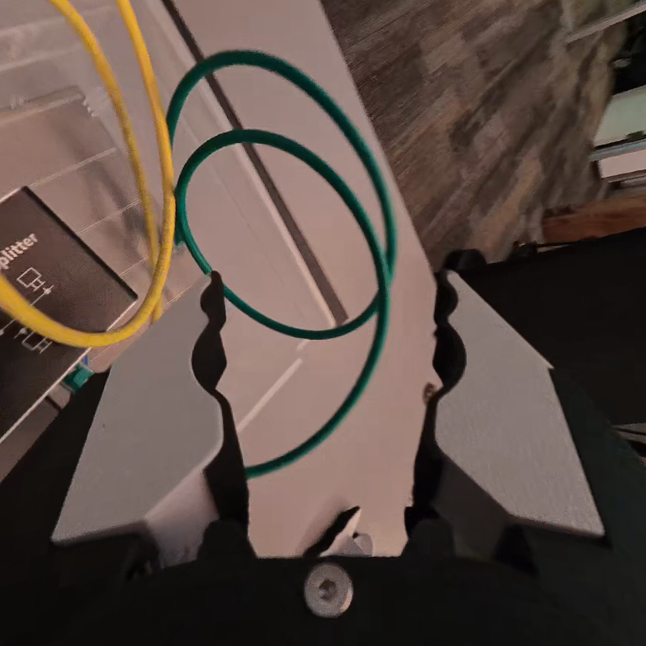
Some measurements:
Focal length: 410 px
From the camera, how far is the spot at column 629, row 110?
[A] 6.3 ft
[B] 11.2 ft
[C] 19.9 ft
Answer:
[B]
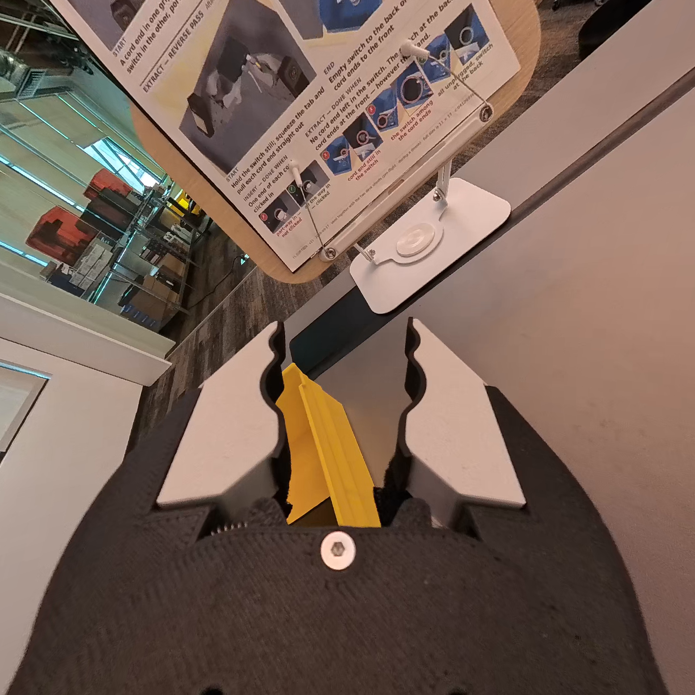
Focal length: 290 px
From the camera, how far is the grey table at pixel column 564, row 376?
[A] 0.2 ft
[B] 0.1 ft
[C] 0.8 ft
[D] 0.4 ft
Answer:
[C]
